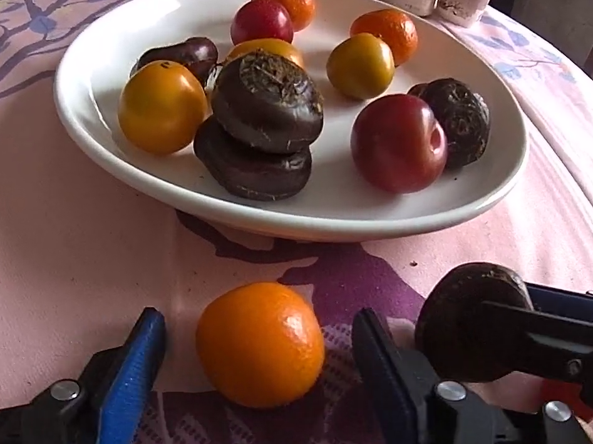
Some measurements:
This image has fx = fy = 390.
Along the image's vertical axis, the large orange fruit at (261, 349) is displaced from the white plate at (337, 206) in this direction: down.
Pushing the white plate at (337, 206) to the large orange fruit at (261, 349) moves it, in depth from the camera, closer
